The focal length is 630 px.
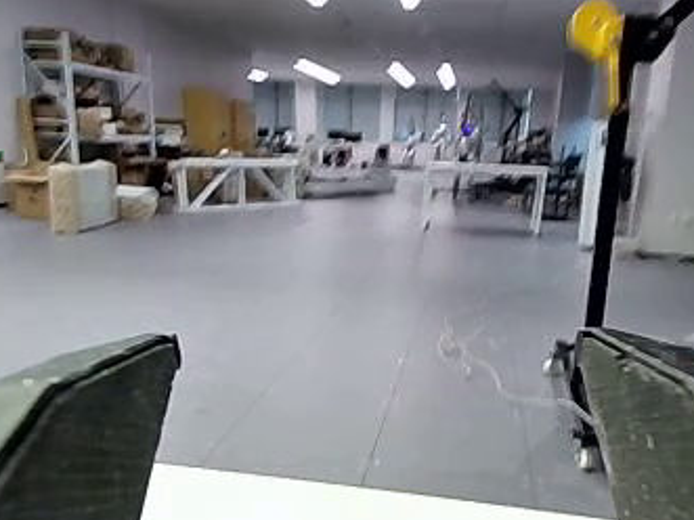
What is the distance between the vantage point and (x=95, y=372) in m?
0.077

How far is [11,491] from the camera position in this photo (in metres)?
0.060

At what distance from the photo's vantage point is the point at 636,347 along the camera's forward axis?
0.268 feet

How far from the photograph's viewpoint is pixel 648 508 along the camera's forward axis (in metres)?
0.074

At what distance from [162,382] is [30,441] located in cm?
3.0

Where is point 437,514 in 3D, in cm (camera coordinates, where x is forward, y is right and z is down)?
(39.6, 5.8, 16.4)

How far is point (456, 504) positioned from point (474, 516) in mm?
17

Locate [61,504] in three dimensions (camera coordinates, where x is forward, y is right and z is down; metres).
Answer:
(0.067, -0.031, 0.026)

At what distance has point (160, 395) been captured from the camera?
9.3 centimetres

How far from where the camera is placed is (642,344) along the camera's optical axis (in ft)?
0.268

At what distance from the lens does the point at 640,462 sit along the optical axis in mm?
77

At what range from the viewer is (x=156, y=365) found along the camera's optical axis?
0.302 ft

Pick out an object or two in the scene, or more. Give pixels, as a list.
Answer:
- black stand (609, 202)
